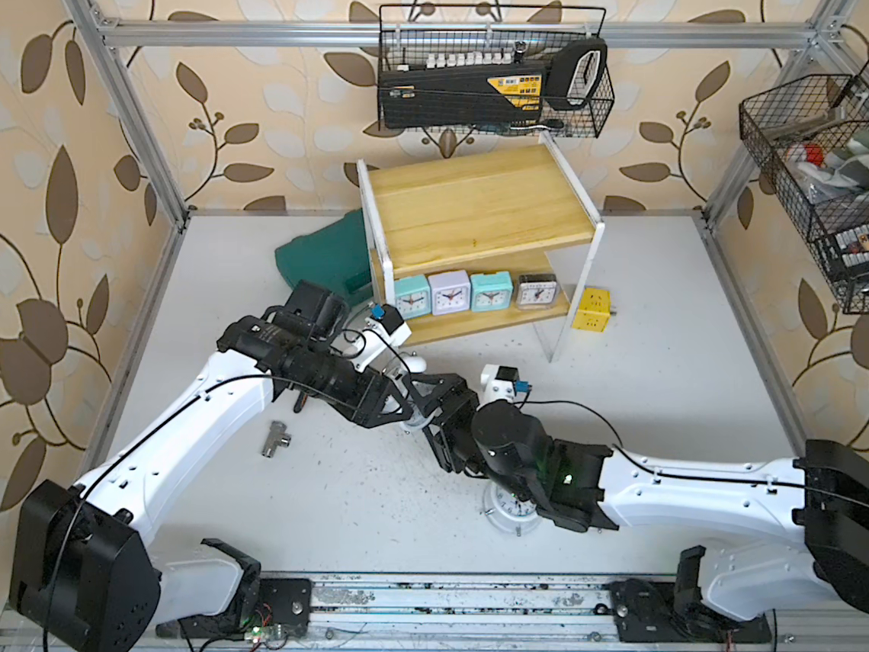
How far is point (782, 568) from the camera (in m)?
0.53
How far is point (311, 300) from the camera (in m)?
0.64
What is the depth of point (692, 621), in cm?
65.0
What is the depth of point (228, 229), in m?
1.23
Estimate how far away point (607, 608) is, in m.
0.76
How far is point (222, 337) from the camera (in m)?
0.57
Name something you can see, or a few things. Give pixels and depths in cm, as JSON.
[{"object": "white square alarm clock", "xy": [449, 292], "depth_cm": 84.4}, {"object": "clear square alarm clock", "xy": [540, 290], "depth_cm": 84.7}, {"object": "yellow power socket cube", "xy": [594, 311], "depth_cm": 100.2}, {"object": "metal pipe fitting", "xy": [278, 435], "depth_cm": 89.8}]
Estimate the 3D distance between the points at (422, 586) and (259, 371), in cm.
45.3
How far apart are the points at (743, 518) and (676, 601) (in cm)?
26.9
